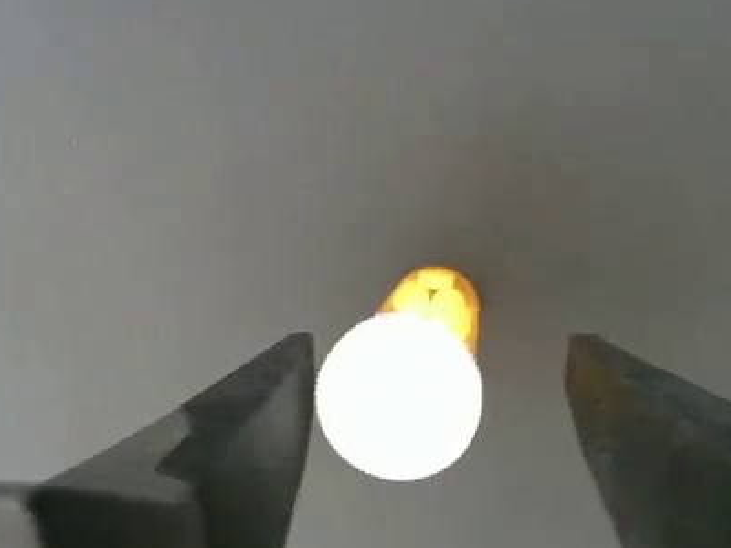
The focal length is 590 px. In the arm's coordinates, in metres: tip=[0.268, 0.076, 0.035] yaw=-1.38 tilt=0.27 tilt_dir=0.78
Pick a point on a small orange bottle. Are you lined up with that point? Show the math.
Small orange bottle: pixel (401, 386)
Where the gripper would land: (445, 368)
Error right in the image ≈ -0.006 m
Error up in the image ≈ 0.001 m
Image right, in the arm's axes = (cos(yaw), sin(yaw)) = (cos(-1.38), sin(-1.38)) = (0.190, -0.982)
Image up, in the arm's axes = (-sin(yaw), cos(yaw)) = (0.982, 0.190)
Move = error right · image right + error up · image up = -0.006 · (0.190, -0.982) + 0.001 · (0.982, 0.190) = (0.000, 0.006) m
Target = tip + move = (0.268, 0.076) + (0.000, 0.006) = (0.268, 0.082) m
Distance to move = √(0.000² + 0.006²) = 0.006 m
Lined up (within 0.02 m)? 0.006 < 0.02, so yes
